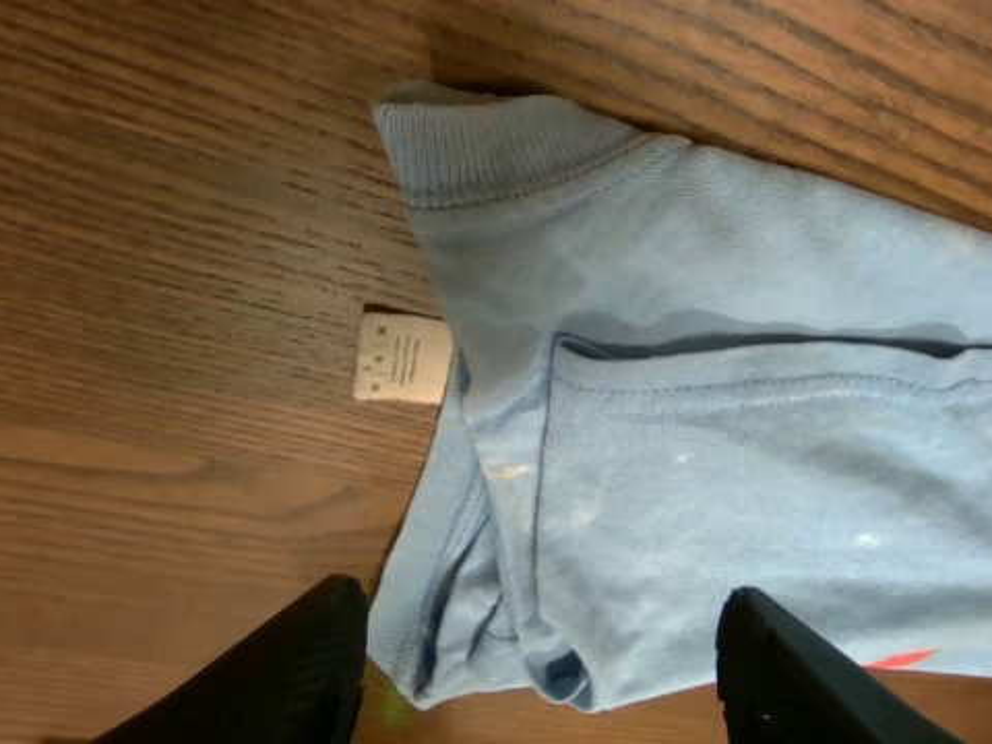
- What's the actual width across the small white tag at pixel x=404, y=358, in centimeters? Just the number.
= 2.3
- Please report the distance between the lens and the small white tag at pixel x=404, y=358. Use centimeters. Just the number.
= 16.8
